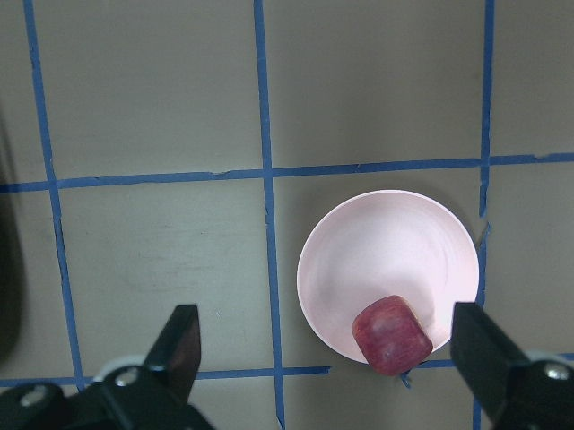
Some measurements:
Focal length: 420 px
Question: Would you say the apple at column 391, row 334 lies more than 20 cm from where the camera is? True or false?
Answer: true

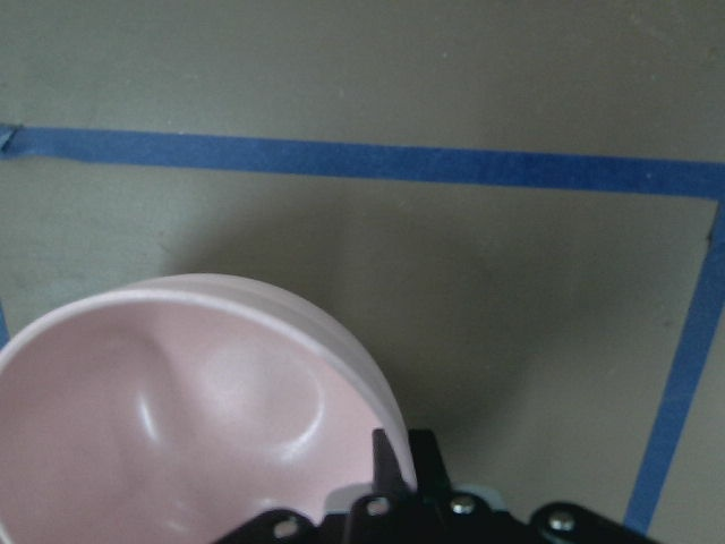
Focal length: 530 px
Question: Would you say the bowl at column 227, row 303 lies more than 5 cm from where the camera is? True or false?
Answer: true

